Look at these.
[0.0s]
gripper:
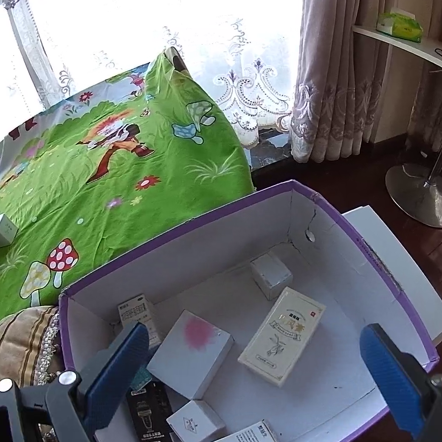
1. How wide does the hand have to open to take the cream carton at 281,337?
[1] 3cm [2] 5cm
[2] 5cm
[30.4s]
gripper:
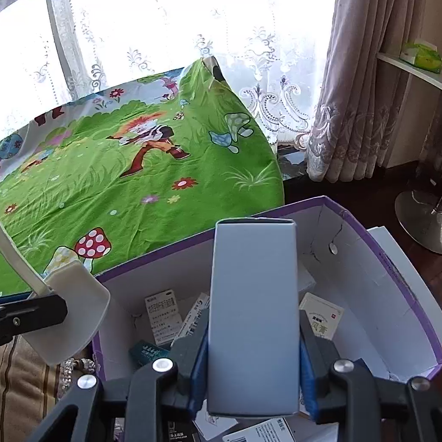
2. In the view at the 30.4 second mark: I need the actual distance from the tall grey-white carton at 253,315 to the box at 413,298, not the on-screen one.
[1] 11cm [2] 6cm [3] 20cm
[3] 20cm
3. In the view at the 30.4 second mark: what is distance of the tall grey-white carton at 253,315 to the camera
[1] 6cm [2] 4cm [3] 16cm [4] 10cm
[4] 10cm
